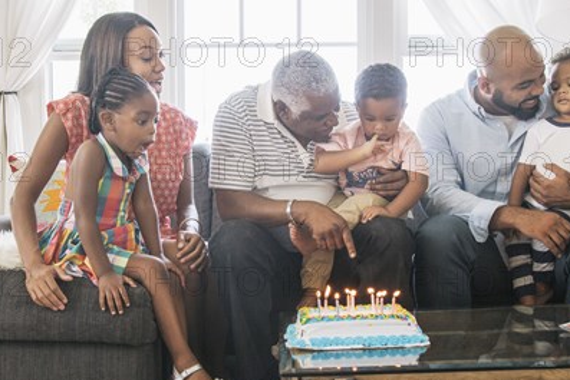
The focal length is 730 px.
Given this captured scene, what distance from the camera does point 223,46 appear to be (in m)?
3.39

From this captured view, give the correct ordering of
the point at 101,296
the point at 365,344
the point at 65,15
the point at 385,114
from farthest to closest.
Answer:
the point at 65,15 > the point at 385,114 > the point at 101,296 > the point at 365,344

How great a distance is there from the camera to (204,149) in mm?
2723

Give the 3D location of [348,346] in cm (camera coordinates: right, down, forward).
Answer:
(12, 30, 139)

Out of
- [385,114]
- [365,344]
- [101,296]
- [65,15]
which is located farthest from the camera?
[65,15]

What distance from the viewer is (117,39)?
213cm

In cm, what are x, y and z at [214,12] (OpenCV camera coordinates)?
(-33, -83, 340)

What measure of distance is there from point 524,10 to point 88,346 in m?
2.36

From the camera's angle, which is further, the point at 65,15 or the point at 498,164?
the point at 65,15

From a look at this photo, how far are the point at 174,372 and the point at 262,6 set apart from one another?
2.01 meters

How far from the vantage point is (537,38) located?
3193mm

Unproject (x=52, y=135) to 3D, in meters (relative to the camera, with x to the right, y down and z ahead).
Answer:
(-0.64, -0.15, 1.99)

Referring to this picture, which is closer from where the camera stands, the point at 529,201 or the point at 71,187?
the point at 71,187

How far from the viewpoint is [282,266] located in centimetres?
210

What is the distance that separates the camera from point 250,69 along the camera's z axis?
341cm

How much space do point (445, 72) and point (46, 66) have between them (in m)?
1.89

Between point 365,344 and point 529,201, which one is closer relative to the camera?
point 365,344

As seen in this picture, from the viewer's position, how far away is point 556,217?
214 centimetres

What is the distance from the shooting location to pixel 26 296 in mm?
1861

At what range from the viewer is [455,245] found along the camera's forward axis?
2128 millimetres

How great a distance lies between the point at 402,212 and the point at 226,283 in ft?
1.90

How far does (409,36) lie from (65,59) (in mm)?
1645

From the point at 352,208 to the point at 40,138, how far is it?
0.90m
